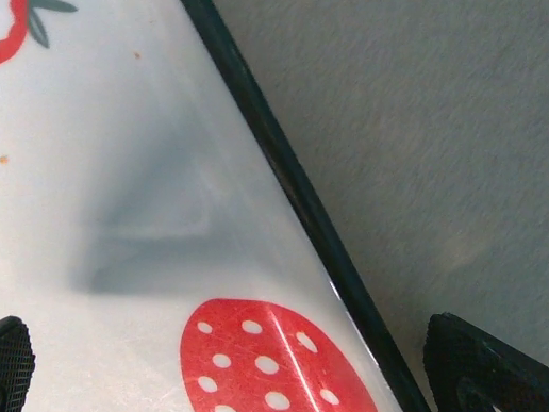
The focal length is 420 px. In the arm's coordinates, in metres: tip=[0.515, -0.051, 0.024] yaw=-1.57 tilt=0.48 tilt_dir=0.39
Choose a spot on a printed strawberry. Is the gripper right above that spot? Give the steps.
Printed strawberry: at (270, 386)
Where the gripper would land: (234, 323)
Error right in the image ≈ 0.009 m
Error up in the image ≈ -0.015 m
Image right, in the arm's axes = (cos(yaw), sin(yaw)) = (cos(-1.57), sin(-1.57)) = (0.001, -1.000)
Image up, in the arm's axes = (-sin(yaw), cos(yaw)) = (1.000, 0.001)
Move = error right × image right + error up × image up = 0.009 × (0.001, -1.000) + (-0.015) × (1.000, 0.001) = (-0.015, -0.009) m
Target = tip + move = (0.515, -0.051) + (-0.015, -0.009) = (0.500, -0.060) m
Distance to move = √((-0.015)² + (-0.009)²) = 0.017 m
Lined up (within 0.02 m)? 0.017 < 0.02, so yes
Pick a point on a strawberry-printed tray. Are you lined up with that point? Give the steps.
Strawberry-printed tray: at (79, 184)
Where the gripper would land: (234, 323)
Error right in the image ≈ -0.042 m
Error up in the image ≈ 0.035 m
Image right, in the arm's axes = (cos(yaw), sin(yaw)) = (cos(-1.57), sin(-1.57)) = (0.001, -1.000)
Image up, in the arm's axes = (-sin(yaw), cos(yaw)) = (1.000, 0.001)
Move = error right × image right + error up × image up = -0.042 × (0.001, -1.000) + 0.035 × (1.000, 0.001) = (0.035, 0.042) m
Target = tip + move = (0.515, -0.051) + (0.035, 0.042) = (0.550, -0.009) m
Distance to move = √(0.035² + 0.042²) = 0.055 m
Lined up (within 0.02 m)? 0.055 ≥ 0.02, so no
